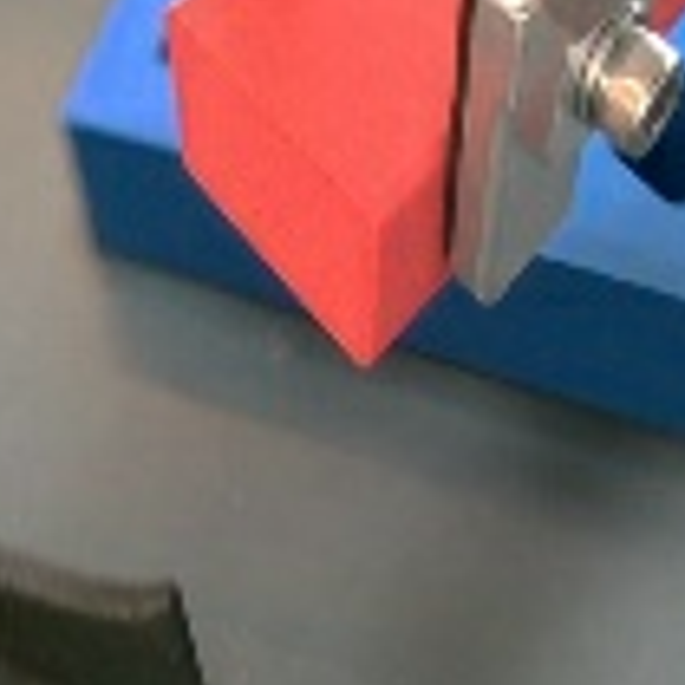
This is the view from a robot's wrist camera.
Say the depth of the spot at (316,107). 126 millimetres
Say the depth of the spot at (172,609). 221 millimetres
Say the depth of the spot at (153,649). 231 millimetres
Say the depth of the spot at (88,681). 267 millimetres
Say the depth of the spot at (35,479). 318 millimetres
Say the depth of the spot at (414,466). 317 millimetres
